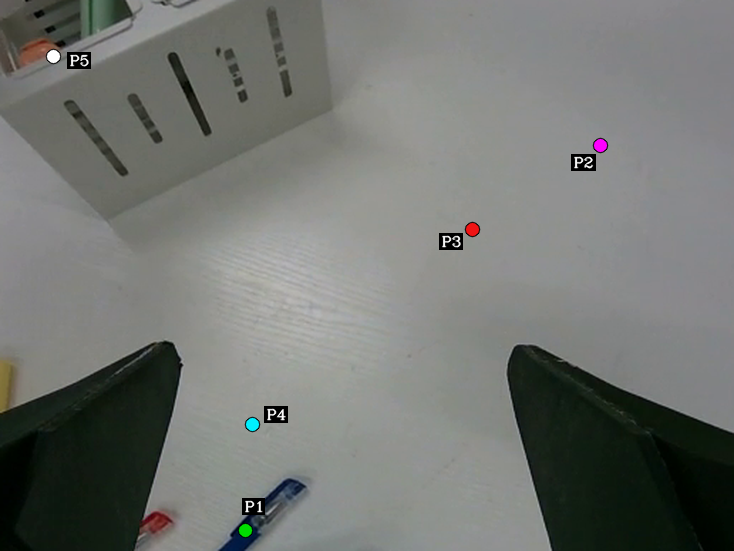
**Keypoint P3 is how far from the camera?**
Its depth is about 0.383 m.

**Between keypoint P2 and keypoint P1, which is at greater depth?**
Probably keypoint P2.

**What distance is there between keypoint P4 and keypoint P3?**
It's about 0.192 m.

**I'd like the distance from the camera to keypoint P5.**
It's roughly 0.283 m from the lens.

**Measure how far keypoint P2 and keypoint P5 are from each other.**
That's roughly 0.353 m.

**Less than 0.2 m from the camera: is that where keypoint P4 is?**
no

